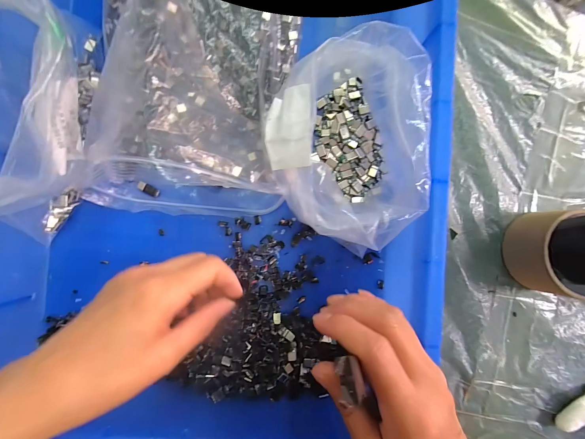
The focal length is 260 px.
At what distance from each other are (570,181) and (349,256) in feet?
0.851

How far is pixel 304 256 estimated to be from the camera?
260 millimetres

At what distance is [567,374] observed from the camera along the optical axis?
0.894 feet

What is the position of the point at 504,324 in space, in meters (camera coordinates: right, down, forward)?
(0.219, 0.109, 0.269)

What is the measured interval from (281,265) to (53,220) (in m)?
0.221

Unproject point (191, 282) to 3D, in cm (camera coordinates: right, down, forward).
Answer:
(-6.4, 4.0, 16.6)

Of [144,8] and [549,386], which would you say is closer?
[144,8]

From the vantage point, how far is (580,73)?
294mm

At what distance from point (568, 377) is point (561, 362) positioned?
0.72 inches

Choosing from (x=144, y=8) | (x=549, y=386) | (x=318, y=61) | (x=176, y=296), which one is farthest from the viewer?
(x=549, y=386)

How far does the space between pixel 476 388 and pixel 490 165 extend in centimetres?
23.0

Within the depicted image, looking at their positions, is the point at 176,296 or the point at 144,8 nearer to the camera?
the point at 176,296

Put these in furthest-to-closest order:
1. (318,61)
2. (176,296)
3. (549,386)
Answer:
(549,386)
(318,61)
(176,296)

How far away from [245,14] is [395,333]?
291 millimetres

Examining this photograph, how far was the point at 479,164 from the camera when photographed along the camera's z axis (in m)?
0.277

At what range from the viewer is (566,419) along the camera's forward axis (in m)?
0.263

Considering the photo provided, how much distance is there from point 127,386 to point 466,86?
389 millimetres

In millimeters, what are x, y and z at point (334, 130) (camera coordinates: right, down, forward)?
(42, -87, 256)

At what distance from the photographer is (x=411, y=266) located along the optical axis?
0.721ft

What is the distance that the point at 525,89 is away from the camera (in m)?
0.286

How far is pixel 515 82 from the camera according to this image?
283 mm

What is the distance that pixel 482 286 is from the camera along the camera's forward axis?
0.271 m
